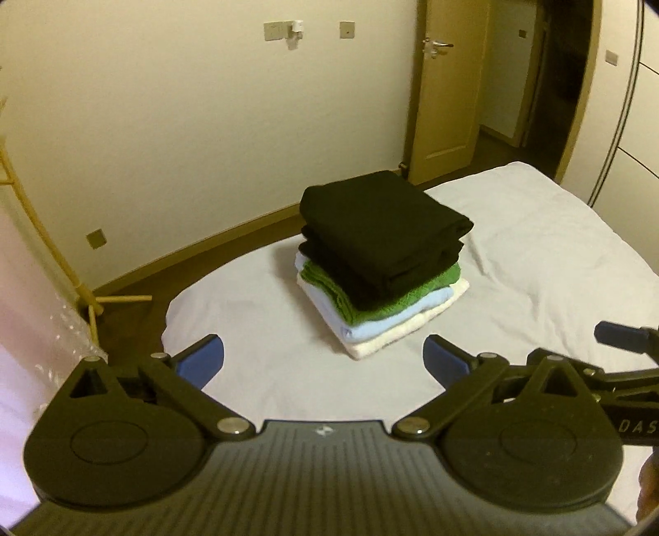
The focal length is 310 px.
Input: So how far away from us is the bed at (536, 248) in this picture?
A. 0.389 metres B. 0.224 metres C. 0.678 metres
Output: C
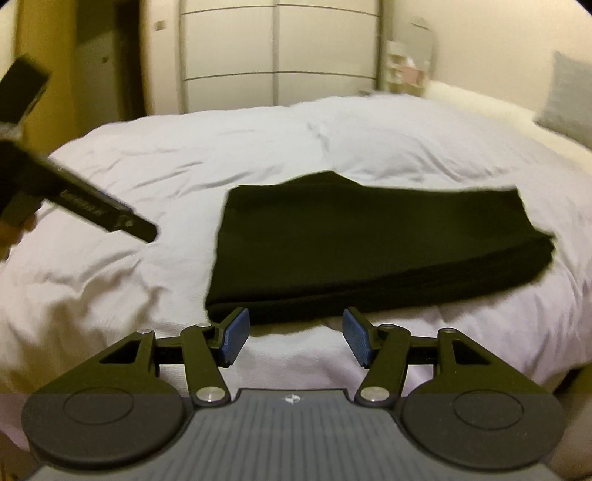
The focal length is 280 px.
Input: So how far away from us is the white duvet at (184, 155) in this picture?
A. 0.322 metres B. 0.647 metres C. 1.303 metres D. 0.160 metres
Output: B
